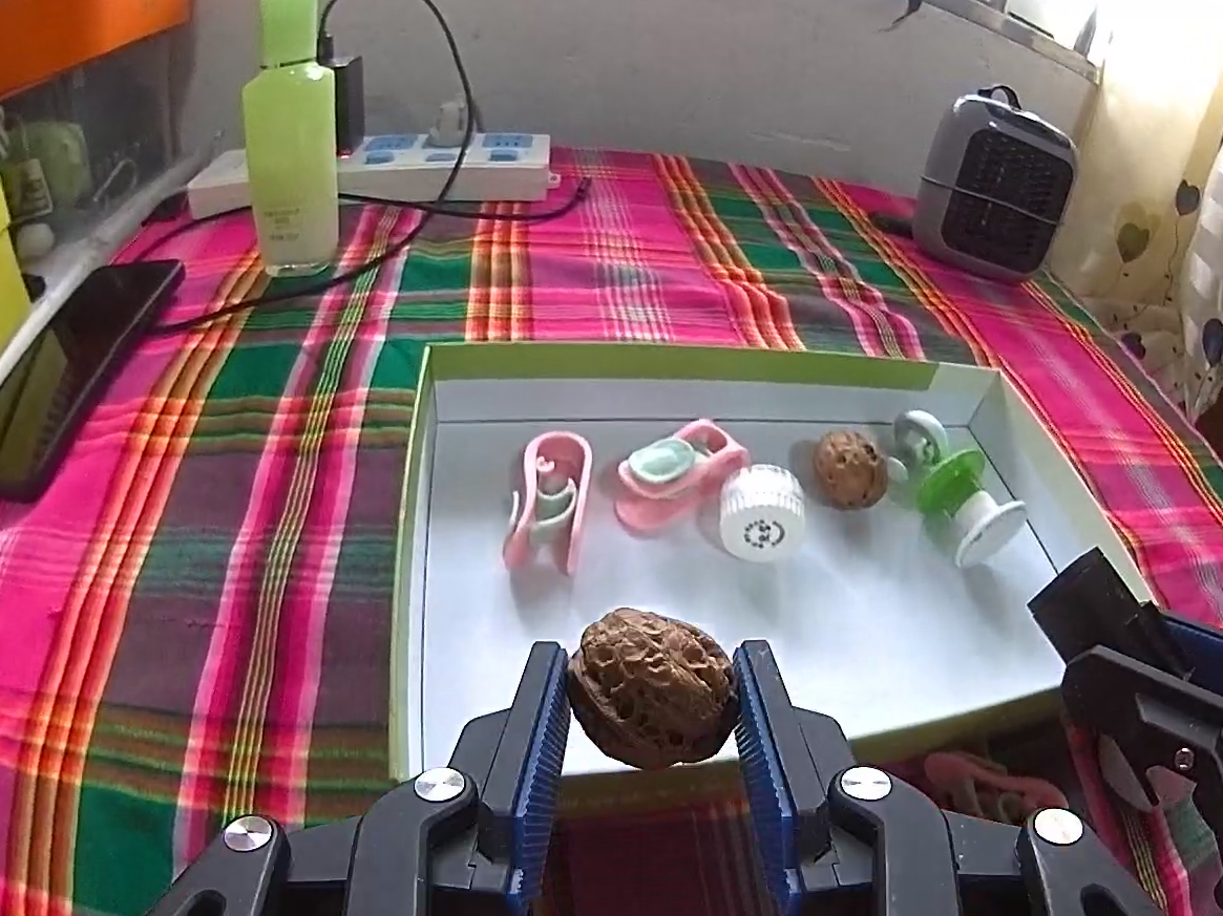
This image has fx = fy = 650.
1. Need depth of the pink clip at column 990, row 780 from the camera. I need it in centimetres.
Roughly 14.9 centimetres.
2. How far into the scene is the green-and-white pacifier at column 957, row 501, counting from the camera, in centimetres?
I'd say 21.6 centimetres.
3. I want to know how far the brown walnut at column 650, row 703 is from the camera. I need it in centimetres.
It's 10.2 centimetres away.
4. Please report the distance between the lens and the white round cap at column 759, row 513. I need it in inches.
That's 7.6 inches.
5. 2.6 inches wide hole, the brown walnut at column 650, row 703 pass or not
Yes
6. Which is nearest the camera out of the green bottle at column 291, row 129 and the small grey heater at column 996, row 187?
Closer: the green bottle
